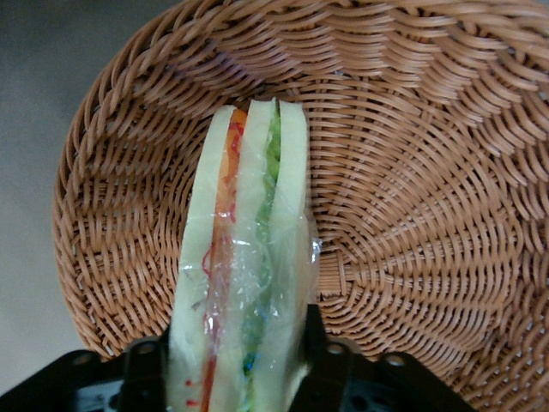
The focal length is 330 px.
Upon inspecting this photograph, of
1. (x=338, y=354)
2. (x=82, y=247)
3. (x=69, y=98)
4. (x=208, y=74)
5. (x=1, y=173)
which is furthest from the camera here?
(x=1, y=173)

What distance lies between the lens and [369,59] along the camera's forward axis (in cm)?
15.6

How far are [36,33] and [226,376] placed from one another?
22.8cm

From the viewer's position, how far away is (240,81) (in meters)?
0.173

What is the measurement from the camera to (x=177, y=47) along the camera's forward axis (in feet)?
0.473

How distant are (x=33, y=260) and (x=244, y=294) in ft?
0.738

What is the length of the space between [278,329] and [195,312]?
1.24 inches

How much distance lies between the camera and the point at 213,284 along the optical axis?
0.125 meters

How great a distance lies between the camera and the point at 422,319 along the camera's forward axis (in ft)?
0.685

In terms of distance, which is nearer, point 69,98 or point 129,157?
point 129,157

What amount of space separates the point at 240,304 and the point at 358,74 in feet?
0.402

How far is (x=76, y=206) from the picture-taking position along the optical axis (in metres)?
0.179

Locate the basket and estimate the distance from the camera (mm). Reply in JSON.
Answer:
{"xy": [411, 215], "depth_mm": 192}

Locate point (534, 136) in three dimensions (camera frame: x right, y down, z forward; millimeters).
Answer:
(117, -33, 150)

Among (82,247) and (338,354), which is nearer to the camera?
(338,354)

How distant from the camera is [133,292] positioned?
0.706 ft

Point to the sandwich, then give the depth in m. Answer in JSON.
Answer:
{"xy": [245, 257], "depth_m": 0.128}

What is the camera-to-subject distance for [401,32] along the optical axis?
140 millimetres

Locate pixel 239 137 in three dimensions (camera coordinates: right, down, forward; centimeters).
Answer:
(-1.6, -3.2, 14.7)
